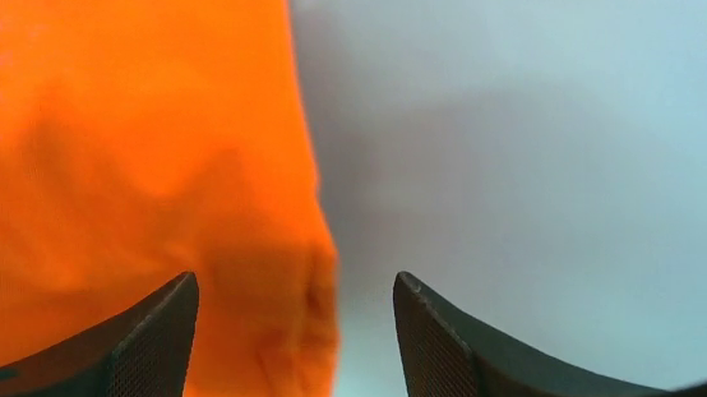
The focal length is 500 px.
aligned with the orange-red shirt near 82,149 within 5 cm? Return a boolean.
false
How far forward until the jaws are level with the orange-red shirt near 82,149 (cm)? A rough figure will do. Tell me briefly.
It's 4 cm.
